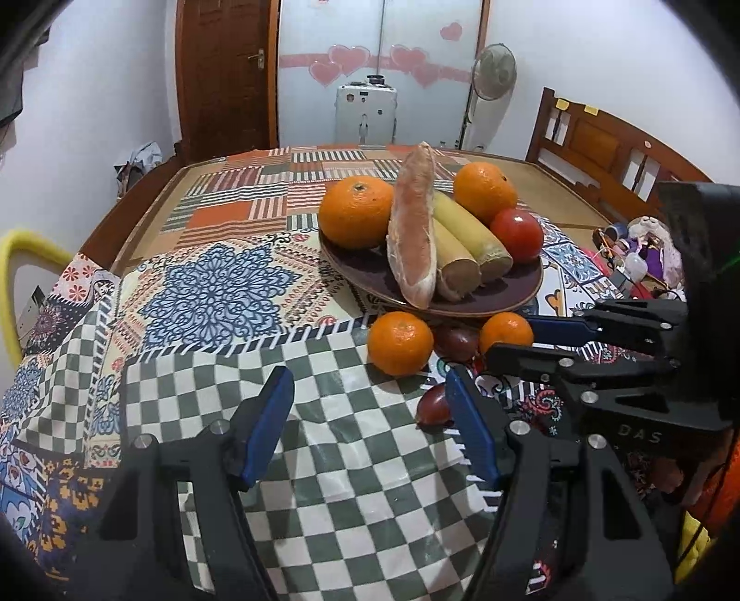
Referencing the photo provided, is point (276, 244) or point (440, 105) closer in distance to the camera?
point (276, 244)

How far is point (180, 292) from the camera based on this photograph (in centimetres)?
19.7

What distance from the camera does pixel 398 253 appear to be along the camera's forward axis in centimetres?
17.5

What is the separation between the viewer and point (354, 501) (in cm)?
10.5

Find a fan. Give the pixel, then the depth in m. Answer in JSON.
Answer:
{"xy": [492, 71], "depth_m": 1.184}

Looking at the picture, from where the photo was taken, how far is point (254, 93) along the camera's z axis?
1809mm

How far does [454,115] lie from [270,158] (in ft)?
5.33

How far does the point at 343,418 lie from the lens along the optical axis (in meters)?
0.14

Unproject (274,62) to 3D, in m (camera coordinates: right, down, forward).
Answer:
(-0.620, -1.516, 1.278)

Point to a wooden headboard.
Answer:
(596,138)

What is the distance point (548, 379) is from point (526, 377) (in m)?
0.01

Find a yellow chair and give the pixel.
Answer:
(28, 246)

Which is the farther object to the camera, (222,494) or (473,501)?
(473,501)

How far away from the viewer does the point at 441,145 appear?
2.01 m

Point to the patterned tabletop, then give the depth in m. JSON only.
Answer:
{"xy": [217, 287], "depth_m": 0.206}

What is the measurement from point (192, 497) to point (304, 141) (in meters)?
2.13

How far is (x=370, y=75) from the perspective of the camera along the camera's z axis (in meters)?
1.53

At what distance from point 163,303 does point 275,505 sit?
178mm

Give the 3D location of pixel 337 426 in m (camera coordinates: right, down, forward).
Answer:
(-0.017, 0.066, 0.135)

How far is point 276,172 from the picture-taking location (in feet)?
2.84

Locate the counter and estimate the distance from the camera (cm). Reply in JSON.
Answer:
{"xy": [555, 184], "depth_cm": 115.8}

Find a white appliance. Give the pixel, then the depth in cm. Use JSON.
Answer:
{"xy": [365, 113], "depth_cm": 142.5}

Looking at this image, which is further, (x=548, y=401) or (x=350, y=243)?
(x=350, y=243)
